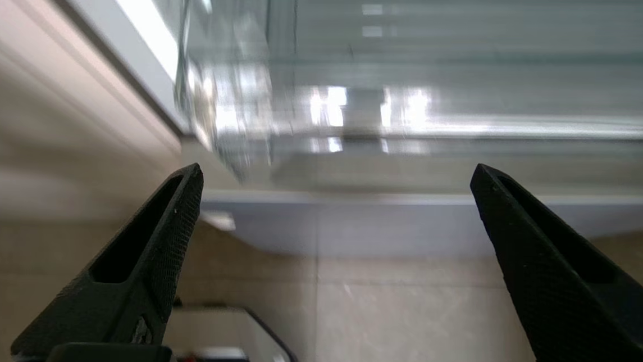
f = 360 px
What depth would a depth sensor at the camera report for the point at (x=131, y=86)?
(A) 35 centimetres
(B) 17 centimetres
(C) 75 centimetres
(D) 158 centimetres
A
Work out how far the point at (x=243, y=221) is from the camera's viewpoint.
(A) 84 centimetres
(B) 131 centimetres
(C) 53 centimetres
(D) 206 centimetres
C
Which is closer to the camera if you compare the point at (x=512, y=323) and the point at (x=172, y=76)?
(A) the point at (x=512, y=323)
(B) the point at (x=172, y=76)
B
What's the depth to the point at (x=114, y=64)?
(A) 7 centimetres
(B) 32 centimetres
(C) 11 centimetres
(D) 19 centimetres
B
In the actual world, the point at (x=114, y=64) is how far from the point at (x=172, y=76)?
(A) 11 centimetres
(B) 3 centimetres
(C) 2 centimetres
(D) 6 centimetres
D
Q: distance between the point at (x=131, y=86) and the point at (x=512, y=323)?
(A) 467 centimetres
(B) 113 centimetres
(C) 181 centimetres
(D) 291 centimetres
B
